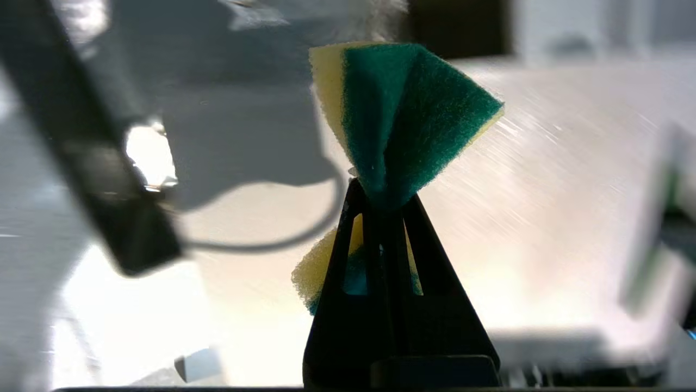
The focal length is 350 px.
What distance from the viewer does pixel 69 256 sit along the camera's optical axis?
0.30 m

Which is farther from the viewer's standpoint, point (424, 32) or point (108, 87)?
point (424, 32)

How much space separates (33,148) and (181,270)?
152mm

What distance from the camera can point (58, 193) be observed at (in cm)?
28.2

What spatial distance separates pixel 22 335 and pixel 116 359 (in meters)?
0.08

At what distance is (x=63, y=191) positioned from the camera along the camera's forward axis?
28.4 centimetres

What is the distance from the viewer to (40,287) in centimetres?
29.4

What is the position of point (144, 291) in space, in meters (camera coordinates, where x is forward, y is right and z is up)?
(0.331, -0.191, -0.085)

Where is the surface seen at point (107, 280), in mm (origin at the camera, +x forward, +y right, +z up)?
(314, -216, -70)

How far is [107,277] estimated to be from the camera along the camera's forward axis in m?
0.31

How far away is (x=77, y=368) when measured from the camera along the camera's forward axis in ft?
1.06

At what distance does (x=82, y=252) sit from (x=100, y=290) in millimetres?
39

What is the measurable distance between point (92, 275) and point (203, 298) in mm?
96

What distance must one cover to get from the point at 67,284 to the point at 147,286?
6.1cm

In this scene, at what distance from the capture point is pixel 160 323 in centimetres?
34.4

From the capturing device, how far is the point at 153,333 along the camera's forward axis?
34.3cm

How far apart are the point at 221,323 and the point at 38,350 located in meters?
0.15

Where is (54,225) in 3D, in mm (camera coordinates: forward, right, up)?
(286, -240, -19)

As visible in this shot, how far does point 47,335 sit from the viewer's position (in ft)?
1.00
